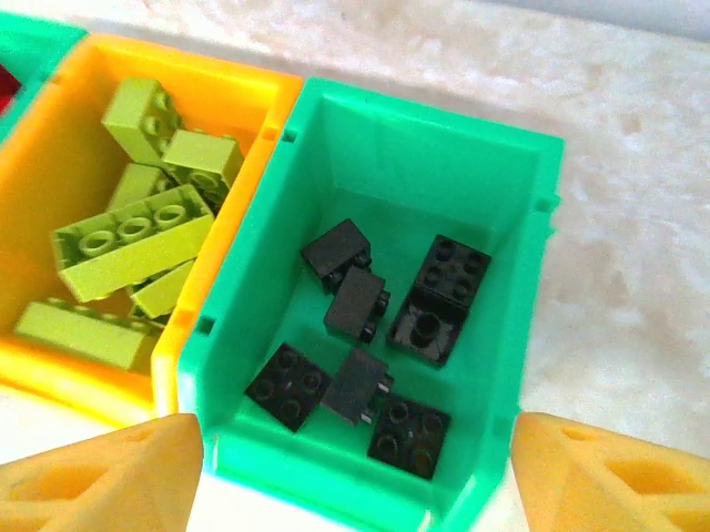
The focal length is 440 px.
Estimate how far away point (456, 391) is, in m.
0.210
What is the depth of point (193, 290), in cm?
17.0
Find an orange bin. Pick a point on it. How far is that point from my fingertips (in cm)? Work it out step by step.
Where the fingertips would meet: pixel (358, 435), depth: about 9.3 cm
Orange bin: pixel (62, 163), depth: about 21.9 cm
Ahead = object depth - fingertip depth = 21.9 - 9.3 = 12.6 cm
Right of the fingertips: about -14.9 cm
Down from the fingertips: about -9.0 cm
Distance = sqrt(ahead^2 + right^2 + down^2) = sqrt(12.6^2 + (-14.9)^2 + (-9.0)^2) = 21.5 cm
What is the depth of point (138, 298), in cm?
19.6
